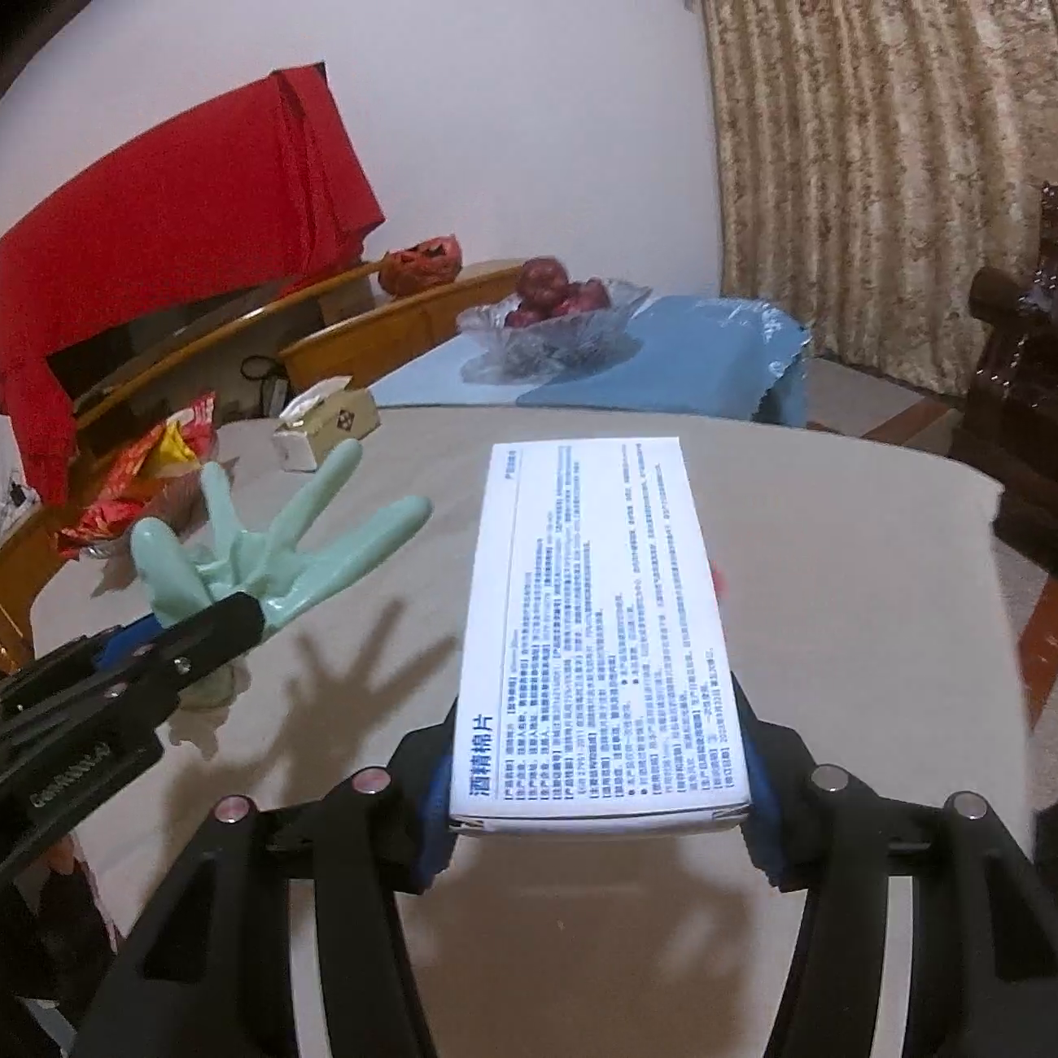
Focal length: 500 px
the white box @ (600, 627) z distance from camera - 102 mm.
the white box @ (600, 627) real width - 54 mm.
